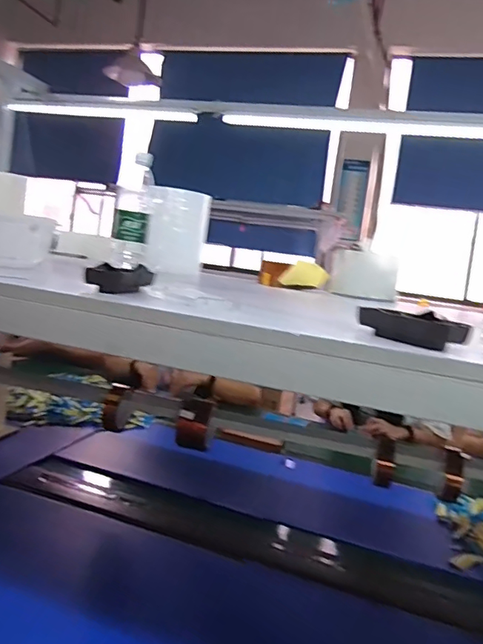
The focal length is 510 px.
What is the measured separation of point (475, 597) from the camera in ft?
2.99

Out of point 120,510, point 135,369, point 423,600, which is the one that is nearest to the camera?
point 423,600

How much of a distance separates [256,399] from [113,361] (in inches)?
20.54

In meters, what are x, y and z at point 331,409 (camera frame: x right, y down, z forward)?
(0.309, 0.296, 1.762)

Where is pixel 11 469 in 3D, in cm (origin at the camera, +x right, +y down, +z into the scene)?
(-47.9, 30.5, 108.4)

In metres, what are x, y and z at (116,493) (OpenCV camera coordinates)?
(-0.253, 0.347, 1.061)

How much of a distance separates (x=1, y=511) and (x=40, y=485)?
82 mm

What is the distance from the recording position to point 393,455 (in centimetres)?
98.3

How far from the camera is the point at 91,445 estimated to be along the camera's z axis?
1300 millimetres

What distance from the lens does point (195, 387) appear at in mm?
1758

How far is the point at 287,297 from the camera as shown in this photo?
47.41 inches

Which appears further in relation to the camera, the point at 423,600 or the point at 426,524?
the point at 426,524

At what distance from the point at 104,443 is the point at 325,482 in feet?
1.86

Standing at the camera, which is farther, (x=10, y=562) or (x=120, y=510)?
(x=120, y=510)

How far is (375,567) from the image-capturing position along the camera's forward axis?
3.156 feet

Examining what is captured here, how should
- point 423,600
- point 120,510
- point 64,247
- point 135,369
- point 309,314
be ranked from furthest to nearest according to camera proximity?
point 135,369
point 64,247
point 309,314
point 120,510
point 423,600

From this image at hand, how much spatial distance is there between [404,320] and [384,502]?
87.6cm

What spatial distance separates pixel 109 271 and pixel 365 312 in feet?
0.94

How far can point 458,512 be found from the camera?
1164 mm

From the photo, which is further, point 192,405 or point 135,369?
point 135,369

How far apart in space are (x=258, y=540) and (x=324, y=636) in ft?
0.79

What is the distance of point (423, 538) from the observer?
3.752 feet

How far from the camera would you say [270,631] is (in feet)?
2.67
